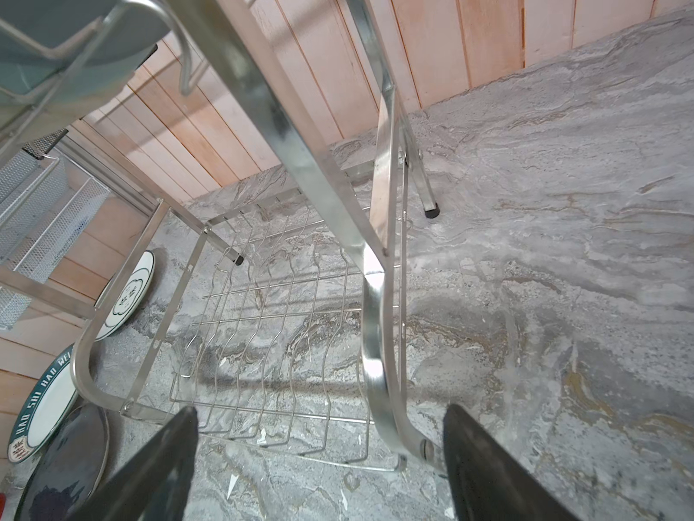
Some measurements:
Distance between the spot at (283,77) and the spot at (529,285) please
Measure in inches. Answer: 10.1 in.
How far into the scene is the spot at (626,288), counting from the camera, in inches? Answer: 9.2 in.
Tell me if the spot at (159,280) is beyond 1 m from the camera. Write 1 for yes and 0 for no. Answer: 0
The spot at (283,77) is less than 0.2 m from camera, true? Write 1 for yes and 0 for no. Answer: 1
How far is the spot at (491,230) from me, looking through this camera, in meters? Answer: 0.304 m.
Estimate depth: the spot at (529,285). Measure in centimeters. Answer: 26.3 cm.
